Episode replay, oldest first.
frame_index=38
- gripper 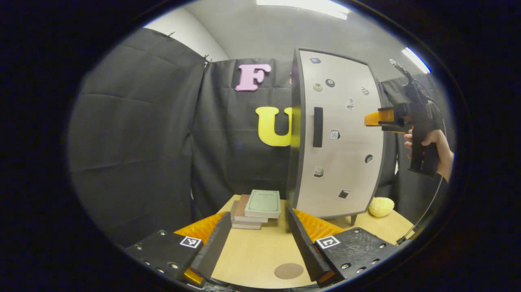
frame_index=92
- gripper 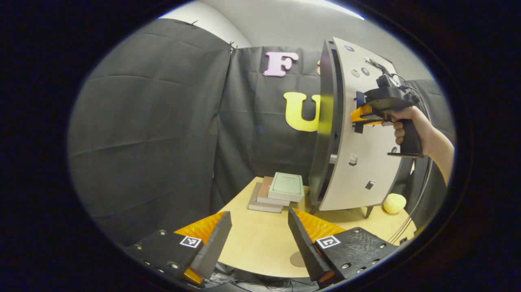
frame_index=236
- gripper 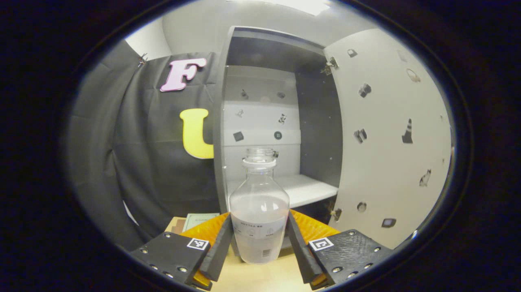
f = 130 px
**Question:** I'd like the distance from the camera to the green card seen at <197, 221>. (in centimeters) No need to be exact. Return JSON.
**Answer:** {"result_cm": 49}

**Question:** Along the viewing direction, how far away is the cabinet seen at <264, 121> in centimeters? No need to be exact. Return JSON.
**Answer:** {"result_cm": 58}

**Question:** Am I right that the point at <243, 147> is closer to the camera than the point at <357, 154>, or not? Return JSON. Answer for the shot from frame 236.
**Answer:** {"result": false}

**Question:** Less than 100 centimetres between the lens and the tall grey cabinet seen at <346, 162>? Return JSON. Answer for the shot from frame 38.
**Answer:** {"result": true}

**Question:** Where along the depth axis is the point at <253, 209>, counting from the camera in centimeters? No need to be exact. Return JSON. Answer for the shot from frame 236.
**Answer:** {"result_cm": 10}

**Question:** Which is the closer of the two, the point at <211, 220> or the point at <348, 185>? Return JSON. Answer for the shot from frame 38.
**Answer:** {"result": "point at <211, 220>"}

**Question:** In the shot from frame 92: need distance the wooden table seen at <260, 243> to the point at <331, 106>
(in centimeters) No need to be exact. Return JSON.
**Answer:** {"result_cm": 66}

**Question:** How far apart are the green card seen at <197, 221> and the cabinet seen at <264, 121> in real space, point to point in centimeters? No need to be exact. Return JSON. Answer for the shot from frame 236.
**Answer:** {"result_cm": 65}

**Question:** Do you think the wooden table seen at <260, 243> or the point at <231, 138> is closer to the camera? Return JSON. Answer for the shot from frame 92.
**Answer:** {"result": "wooden table seen at <260, 243>"}

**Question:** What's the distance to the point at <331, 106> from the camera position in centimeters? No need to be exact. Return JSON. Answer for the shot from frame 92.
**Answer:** {"result_cm": 43}

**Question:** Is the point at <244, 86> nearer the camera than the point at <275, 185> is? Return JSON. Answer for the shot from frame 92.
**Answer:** {"result": false}

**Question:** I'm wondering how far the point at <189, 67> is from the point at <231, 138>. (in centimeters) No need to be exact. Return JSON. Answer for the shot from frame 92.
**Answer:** {"result_cm": 71}

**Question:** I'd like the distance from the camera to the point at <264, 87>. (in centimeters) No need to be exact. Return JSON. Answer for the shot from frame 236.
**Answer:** {"result_cm": 58}

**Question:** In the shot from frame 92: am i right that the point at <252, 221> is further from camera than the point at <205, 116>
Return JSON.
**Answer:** {"result": false}

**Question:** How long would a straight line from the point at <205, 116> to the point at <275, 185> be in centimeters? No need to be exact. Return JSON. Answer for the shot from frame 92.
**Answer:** {"result_cm": 72}

